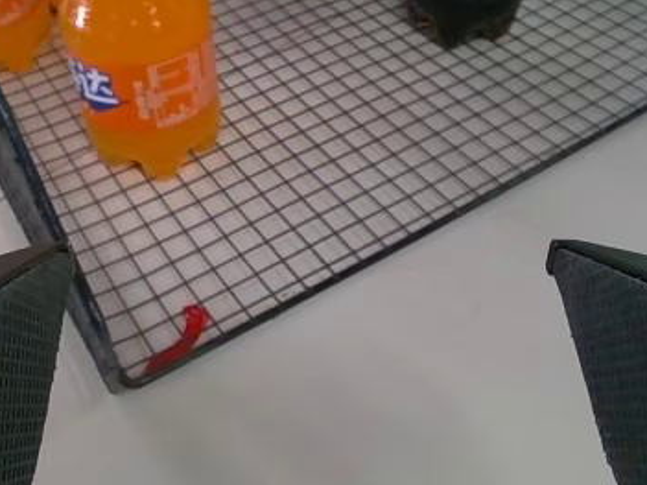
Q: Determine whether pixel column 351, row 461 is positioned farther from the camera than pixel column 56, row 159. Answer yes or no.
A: No
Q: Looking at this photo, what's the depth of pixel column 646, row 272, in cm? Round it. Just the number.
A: 9
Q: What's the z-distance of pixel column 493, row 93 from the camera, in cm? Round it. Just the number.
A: 37
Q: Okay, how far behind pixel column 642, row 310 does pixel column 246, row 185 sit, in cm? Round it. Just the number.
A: 24
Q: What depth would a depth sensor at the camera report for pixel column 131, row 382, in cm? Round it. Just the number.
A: 26
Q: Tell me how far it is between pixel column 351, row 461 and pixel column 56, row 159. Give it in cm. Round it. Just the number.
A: 20
